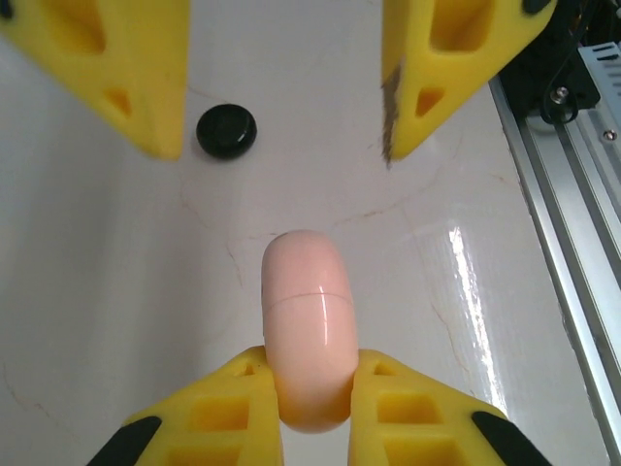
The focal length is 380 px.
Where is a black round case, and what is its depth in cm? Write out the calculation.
Pixel: (227, 129)
Endpoints: (196, 132), (256, 132)
Size in the image = 256 - 196 = 60 px
Physical size ≈ 4.8 cm
Depth = focal length · physical size / size in the image = 380 · 4.8 / 60 = 30.4 cm
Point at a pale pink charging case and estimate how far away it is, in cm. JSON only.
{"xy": [306, 320], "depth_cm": 7.4}
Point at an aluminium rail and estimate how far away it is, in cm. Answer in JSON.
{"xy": [572, 224], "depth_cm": 27.9}
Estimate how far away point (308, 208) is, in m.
0.294
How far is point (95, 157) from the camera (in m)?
0.323
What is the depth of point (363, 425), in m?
0.060
